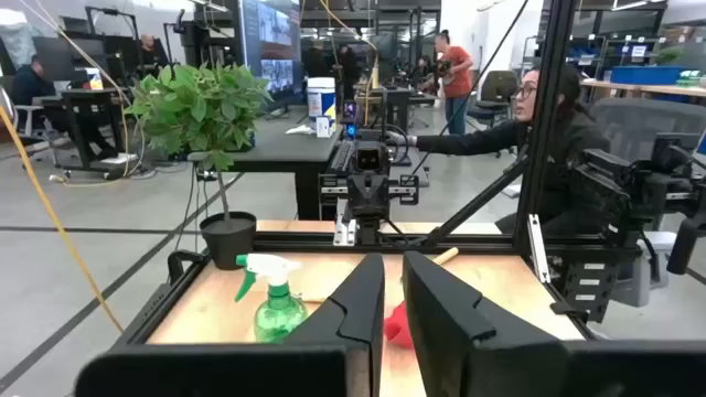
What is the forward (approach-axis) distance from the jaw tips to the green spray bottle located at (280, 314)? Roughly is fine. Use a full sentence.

The along-axis distance from the fingertips to the green spray bottle located at (280, 314) works out to 328mm.

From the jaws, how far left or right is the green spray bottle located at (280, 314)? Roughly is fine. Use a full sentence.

The lateral shift required before the jaws line up with the green spray bottle located at (280, 314) is 119mm to the left.

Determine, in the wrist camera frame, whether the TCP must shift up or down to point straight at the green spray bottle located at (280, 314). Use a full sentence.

Pointing the TCP at the green spray bottle located at (280, 314) means moving it in the image down.

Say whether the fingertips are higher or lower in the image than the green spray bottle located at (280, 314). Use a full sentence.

In the image, the fingertips appear higher than the green spray bottle located at (280, 314).

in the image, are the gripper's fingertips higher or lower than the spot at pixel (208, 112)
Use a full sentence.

In the image, the gripper's fingertips appear lower than the spot at pixel (208, 112).

